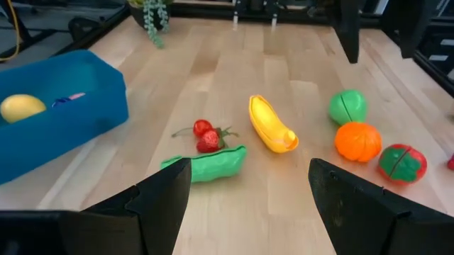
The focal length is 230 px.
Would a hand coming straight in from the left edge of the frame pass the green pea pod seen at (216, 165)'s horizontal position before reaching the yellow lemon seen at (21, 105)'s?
No

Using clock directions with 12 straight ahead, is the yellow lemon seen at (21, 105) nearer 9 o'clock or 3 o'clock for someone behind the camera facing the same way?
9 o'clock

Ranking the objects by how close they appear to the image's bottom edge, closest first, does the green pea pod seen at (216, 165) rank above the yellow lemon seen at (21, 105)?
Yes

